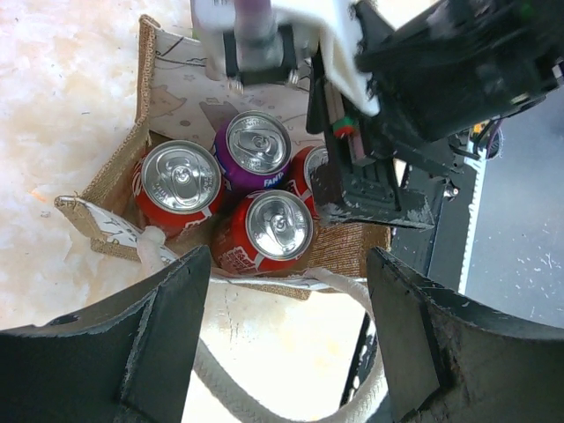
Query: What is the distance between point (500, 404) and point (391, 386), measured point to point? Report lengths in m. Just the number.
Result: 0.059
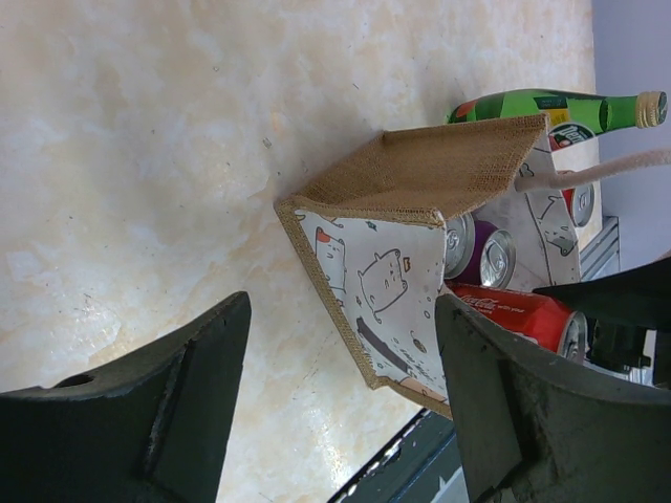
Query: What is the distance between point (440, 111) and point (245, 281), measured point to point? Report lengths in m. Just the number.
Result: 0.277
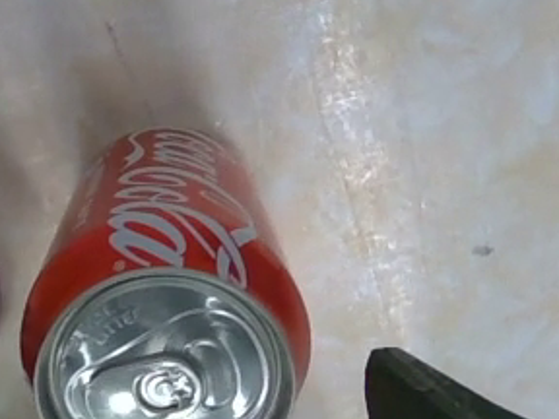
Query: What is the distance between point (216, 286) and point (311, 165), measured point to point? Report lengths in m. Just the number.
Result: 0.118
